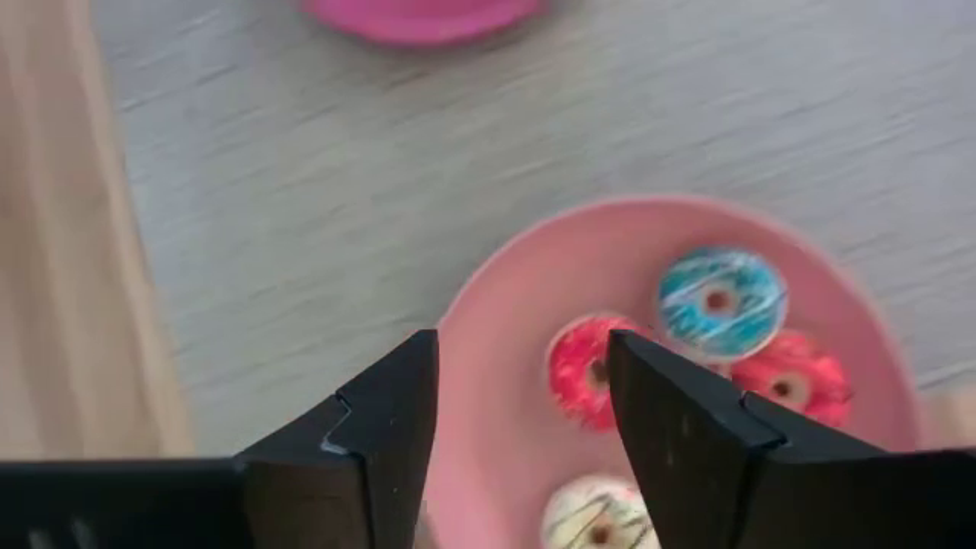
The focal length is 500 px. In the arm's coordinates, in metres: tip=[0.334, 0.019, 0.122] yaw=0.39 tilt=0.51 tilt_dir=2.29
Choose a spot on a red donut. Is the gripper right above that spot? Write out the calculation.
Red donut: pixel (584, 371)
Going straight down, the gripper lands at: (555, 347)
Gap right in the image ≈ 0.012 m
Gap up in the image ≈ -0.009 m
Image right, in the arm's axes = (cos(yaw), sin(yaw)) = (cos(0.39), sin(0.39)) = (0.925, 0.380)
Image up, in the arm's axes = (-sin(yaw), cos(yaw)) = (-0.380, 0.925)
Move = gap right × image right + gap up × image up = 0.012 × (0.925, 0.380) + (-0.009) × (-0.380, 0.925) = (0.015, -0.004) m
Target = tip + move = (0.334, 0.019) + (0.015, -0.004) = (0.349, 0.015) m
Length of the move = √(0.015² + (-0.004)²) = 0.016 m
Lined up (within 0.02 m)? 0.016 < 0.02, so yes
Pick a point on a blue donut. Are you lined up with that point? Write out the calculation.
Blue donut: pixel (722, 304)
Going straight down, the gripper lands at: (555, 347)
Gap right in the image ≈ 0.067 m
Gap up in the image ≈ 0.018 m
Image right, in the arm's axes = (cos(yaw), sin(yaw)) = (cos(0.39), sin(0.39)) = (0.925, 0.380)
Image up, in the arm's axes = (-sin(yaw), cos(yaw)) = (-0.380, 0.925)
Move = gap right × image right + gap up × image up = 0.067 × (0.925, 0.380) + 0.018 × (-0.380, 0.925) = (0.055, 0.042) m
Target = tip + move = (0.334, 0.019) + (0.055, 0.042) = (0.389, 0.061) m
Length of the move = √(0.055² + 0.042²) = 0.069 m
Lined up (within 0.02 m)? 0.069 ≥ 0.02, so no
